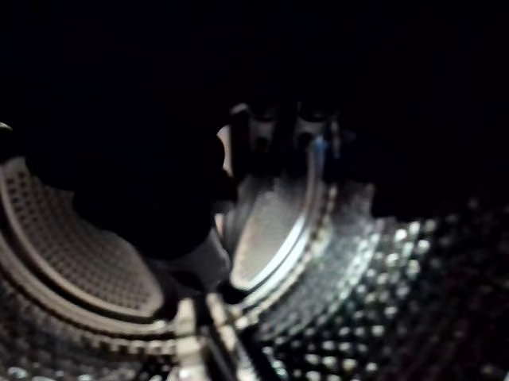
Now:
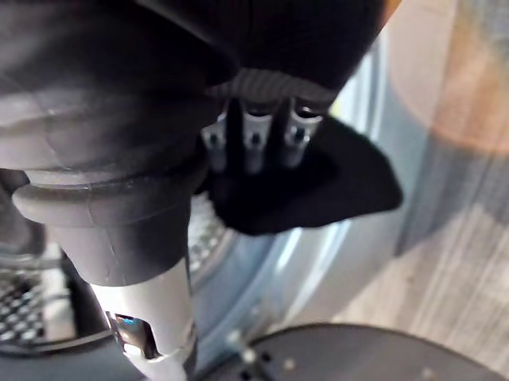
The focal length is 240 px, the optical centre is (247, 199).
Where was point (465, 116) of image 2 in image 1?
out of view
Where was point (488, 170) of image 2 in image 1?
out of view
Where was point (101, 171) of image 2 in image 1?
moved
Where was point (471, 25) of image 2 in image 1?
out of view
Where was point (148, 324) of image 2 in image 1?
moved
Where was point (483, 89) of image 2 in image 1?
out of view
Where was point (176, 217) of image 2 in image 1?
on the gripper
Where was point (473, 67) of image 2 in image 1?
out of view
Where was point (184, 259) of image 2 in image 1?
on the gripper
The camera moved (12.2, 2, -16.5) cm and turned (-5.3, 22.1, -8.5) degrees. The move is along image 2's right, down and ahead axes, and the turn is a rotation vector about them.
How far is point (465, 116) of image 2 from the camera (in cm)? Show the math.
Same point in image 1: out of view, so can't triangulate
Depth ≈ 35.1 cm
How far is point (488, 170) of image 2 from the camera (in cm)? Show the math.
Same point in image 1: out of view, so can't triangulate
Depth ≈ 35.1 cm
